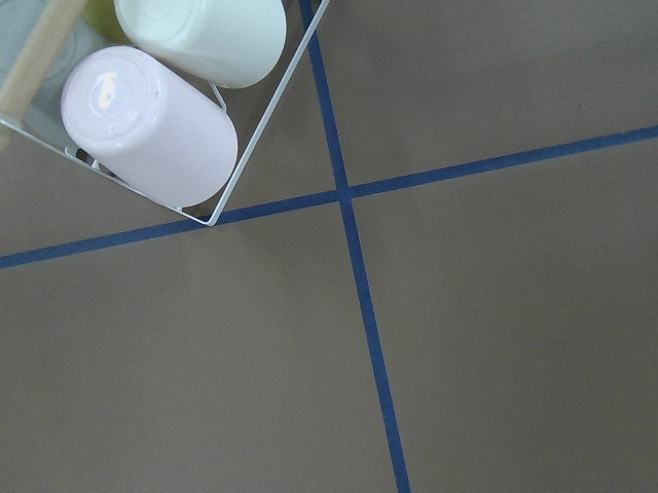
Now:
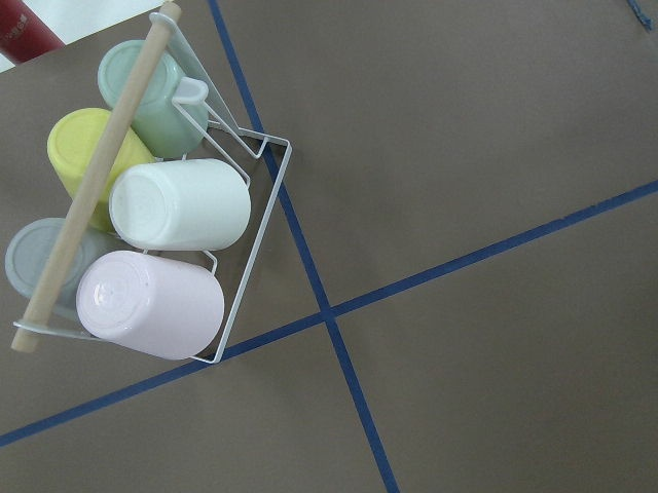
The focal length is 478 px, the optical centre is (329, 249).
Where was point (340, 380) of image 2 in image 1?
[346, 267]
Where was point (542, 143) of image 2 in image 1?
[621, 43]
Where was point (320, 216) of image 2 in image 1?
[353, 80]
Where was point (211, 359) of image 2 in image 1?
[205, 220]
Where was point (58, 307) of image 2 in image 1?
[35, 109]
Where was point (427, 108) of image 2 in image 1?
out of view
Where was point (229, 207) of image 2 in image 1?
[264, 29]
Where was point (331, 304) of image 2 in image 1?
[350, 183]
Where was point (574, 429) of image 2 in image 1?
[582, 356]
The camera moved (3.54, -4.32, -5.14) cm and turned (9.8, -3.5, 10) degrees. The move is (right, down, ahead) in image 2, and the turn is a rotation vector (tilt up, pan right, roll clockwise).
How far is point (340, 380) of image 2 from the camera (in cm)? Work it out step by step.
Same point in image 1: (346, 267)
Lens distortion: small
With the camera's turn undone = (346, 267) rotated by (-9.8, 3.5, -10) degrees = (386, 344)
Parallax in x = 386 - 340 = 46 px
Pixels from centre = 386 - 329 = 57 px
Depth = (focal length * move right - pixels from centre * move ahead) / parallax = (478 * 3.54 - 57 * (-5.14)) / 46 = (1692.12 - (-292.98)) / 46 = 1985.1 / 46 = 43.2 cm
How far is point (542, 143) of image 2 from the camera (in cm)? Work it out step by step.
Same point in image 1: (621, 43)
Lens distortion: small
With the camera's turn undone = (621, 43) rotated by (-9.8, 3.5, -10) degrees = (609, 81)
Parallax in x = 609 - 542 = 67 px
Pixels from centre = 609 - 329 = 280 px
Depth = (focal length * move right - pixels from centre * move ahead) / parallax = (478 * 3.54 - 280 * (-5.14)) / 67 = (1692.12 - (-1439.2)) / 67 = 3131.32 / 67 = 46.7 cm
